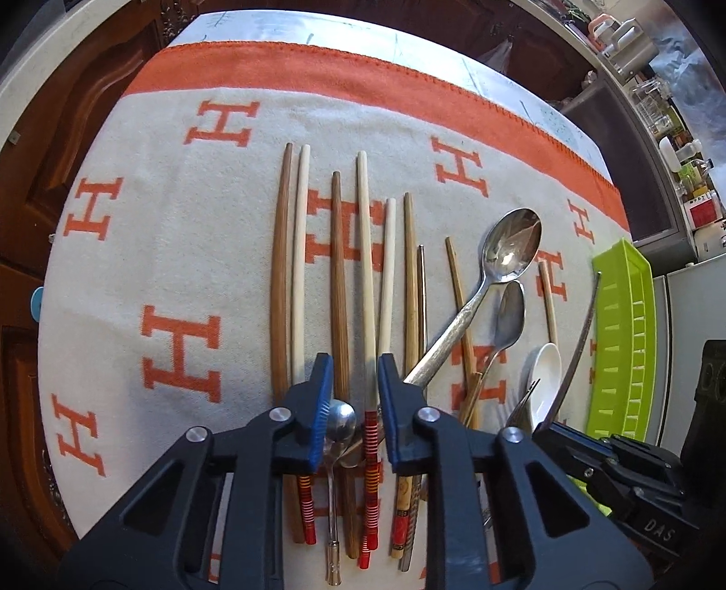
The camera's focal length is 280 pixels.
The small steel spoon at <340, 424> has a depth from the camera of 4.8 inches.
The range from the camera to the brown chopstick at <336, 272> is 5.6 inches.
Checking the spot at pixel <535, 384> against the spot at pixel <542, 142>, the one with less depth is the spot at pixel <535, 384>.
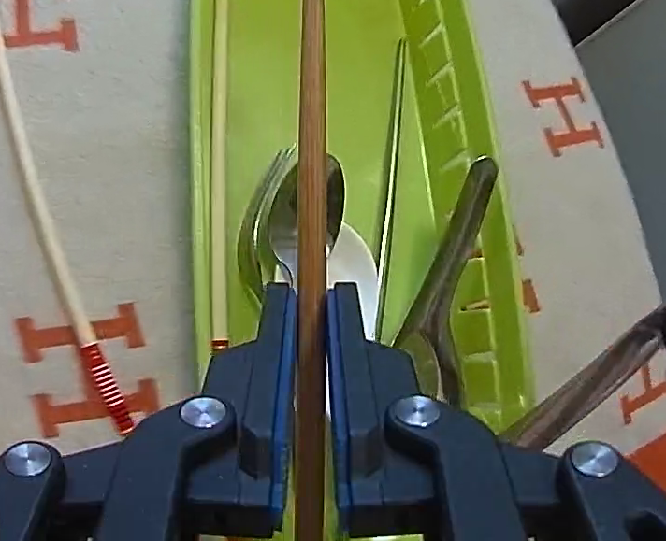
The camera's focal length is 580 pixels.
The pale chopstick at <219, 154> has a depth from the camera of 8.6 inches.
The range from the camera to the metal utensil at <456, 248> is 8.6 inches.
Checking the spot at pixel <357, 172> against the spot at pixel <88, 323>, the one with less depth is the spot at pixel <88, 323>.
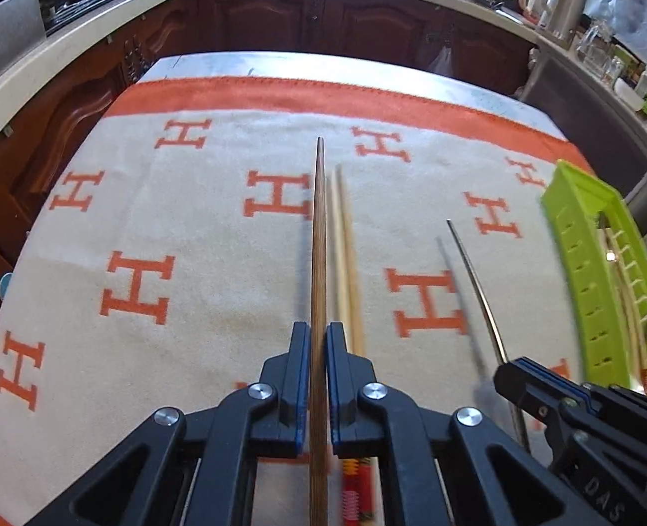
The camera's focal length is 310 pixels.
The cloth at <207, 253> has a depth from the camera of 6.9 inches.
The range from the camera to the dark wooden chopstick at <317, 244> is 7.2 inches.
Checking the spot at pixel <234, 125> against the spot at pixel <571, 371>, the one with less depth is the spot at pixel <571, 371>.
